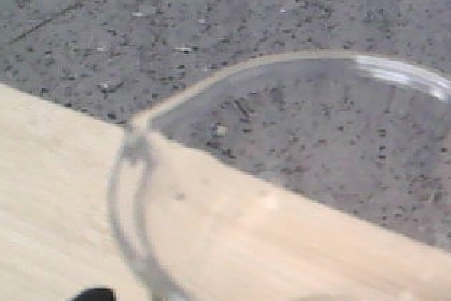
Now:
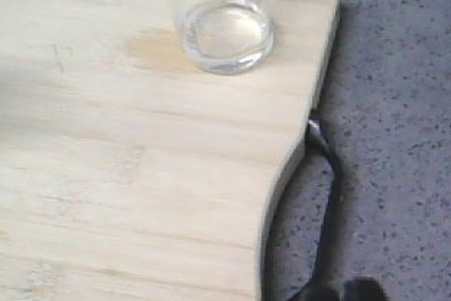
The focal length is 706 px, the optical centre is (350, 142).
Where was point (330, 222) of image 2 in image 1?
out of view
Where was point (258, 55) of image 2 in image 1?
out of view
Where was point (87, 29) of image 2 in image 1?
[5, 300]
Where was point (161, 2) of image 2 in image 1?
[205, 266]
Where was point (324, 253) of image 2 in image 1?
out of view
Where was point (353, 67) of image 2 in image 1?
out of view
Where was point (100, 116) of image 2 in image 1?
out of view
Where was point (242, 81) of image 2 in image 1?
out of view
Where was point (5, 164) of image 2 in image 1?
out of view
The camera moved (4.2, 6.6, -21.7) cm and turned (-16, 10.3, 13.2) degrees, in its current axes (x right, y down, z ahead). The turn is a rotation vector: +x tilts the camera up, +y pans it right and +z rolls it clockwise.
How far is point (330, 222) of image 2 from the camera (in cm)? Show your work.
Same point in image 1: out of view, so can't triangulate
Estimated depth ≈ 29.3 cm
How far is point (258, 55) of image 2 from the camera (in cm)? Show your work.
Same point in image 1: out of view, so can't triangulate
Estimated depth ≈ 33.3 cm
